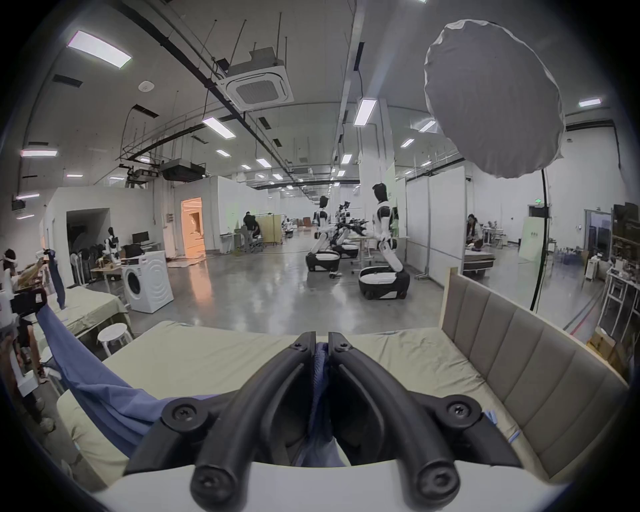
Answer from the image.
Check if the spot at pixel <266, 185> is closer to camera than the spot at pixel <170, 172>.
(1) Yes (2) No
2
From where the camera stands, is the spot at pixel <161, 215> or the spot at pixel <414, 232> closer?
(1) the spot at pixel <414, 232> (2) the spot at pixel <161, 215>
1
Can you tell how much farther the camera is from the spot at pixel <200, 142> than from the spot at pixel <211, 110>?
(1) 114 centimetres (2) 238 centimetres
2
